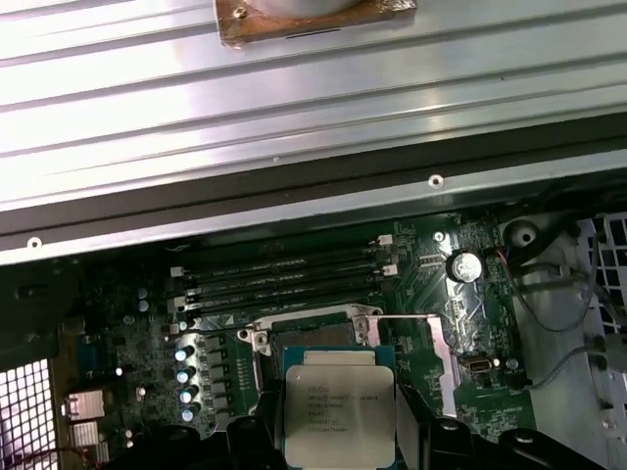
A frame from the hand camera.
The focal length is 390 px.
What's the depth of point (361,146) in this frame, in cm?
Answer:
roughly 30.4 centimetres
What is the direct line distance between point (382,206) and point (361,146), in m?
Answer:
roughly 0.185 metres
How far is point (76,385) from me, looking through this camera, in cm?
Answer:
roughly 25.9 centimetres
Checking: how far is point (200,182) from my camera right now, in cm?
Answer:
roughly 12.9 centimetres
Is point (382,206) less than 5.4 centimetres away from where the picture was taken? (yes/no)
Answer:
no
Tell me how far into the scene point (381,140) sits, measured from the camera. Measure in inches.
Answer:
roughly 12.0 inches
